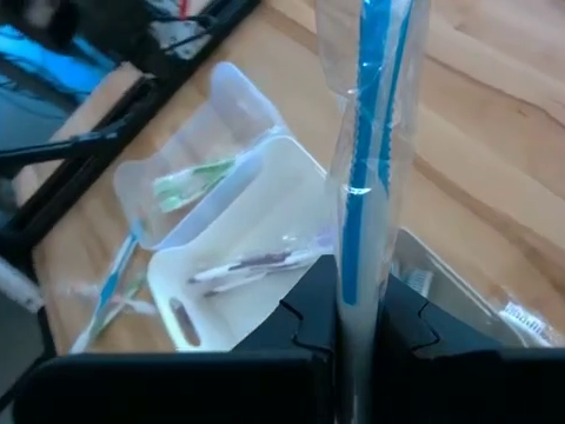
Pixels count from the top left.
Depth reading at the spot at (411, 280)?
The estimated depth of the spot at (411, 280) from the camera is 304 mm.
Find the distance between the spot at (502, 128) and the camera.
The camera is separated from the spot at (502, 128) by 337 mm.
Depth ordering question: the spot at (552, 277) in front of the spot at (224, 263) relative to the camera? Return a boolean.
True
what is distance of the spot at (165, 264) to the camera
Along the camera's viewing axis, the spot at (165, 264) is 391 mm out.
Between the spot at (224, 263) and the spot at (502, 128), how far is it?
The real-world distance between the spot at (502, 128) and the spot at (224, 263) is approximately 301 mm.
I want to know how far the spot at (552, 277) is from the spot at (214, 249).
The spot at (552, 277) and the spot at (214, 249) sit about 306 mm from each other.
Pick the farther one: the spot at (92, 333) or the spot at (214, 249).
In this photo, of the spot at (92, 333) and the spot at (214, 249), the more distant one is the spot at (92, 333).
